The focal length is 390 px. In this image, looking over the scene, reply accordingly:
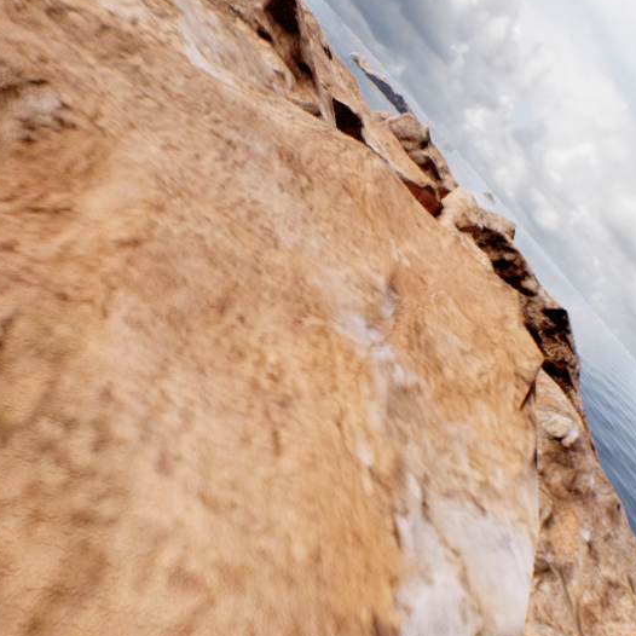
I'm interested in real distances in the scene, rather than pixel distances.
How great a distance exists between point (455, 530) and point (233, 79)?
9879mm

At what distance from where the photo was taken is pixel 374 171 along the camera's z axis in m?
9.39

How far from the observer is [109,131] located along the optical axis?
16.0 feet

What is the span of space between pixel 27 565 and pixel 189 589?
2.75 feet

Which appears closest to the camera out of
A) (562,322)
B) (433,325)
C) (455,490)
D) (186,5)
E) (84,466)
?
(84,466)

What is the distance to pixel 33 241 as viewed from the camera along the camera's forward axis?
3525mm

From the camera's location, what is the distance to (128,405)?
9.18ft

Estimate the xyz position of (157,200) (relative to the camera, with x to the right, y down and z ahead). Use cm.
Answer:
(-202, -147, 478)

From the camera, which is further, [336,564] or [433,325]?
[433,325]

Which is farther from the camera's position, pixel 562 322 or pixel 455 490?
pixel 562 322

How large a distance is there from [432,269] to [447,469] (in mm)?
4451

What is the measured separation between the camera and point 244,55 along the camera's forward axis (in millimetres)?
11151

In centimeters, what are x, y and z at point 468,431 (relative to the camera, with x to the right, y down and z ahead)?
(245, 187, 647)

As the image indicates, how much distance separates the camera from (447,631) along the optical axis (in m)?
3.77

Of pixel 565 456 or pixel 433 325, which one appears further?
pixel 565 456

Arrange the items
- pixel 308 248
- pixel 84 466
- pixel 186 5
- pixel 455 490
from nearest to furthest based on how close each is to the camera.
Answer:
pixel 84 466
pixel 455 490
pixel 308 248
pixel 186 5

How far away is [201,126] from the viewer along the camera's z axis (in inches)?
253

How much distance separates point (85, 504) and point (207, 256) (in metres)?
3.33

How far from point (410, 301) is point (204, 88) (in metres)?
5.37

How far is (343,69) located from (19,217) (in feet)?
228

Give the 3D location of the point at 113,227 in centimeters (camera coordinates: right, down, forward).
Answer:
(-223, -97, 409)

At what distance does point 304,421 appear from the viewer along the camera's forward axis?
13.3ft

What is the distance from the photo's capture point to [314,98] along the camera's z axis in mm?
19679
